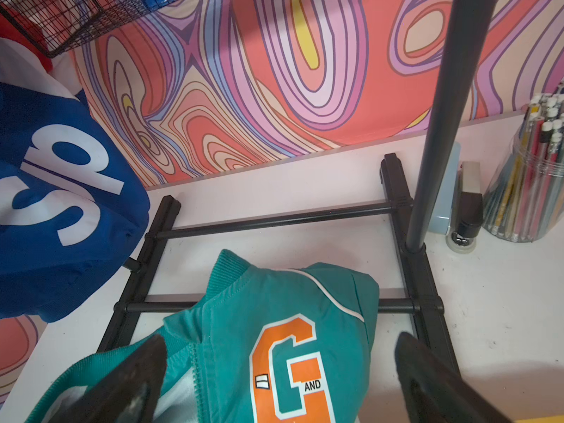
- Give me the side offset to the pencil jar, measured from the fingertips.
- right: 30.0 cm
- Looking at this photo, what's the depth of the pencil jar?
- 27.5 cm
